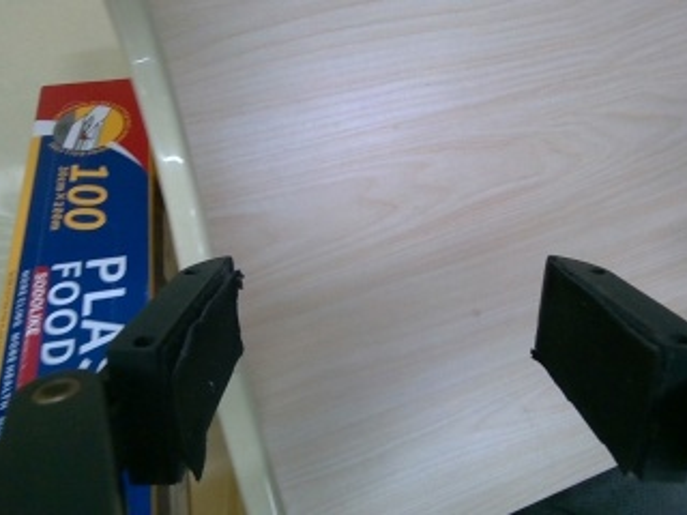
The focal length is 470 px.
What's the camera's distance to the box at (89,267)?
Roughly 16.9 cm.

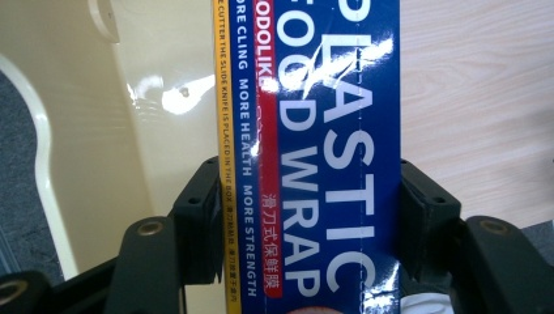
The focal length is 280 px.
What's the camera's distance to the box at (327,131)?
Roughly 8.1 cm.

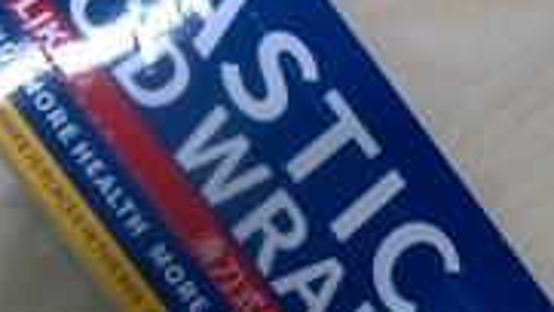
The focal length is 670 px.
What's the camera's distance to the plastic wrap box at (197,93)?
Roughly 8.8 cm.

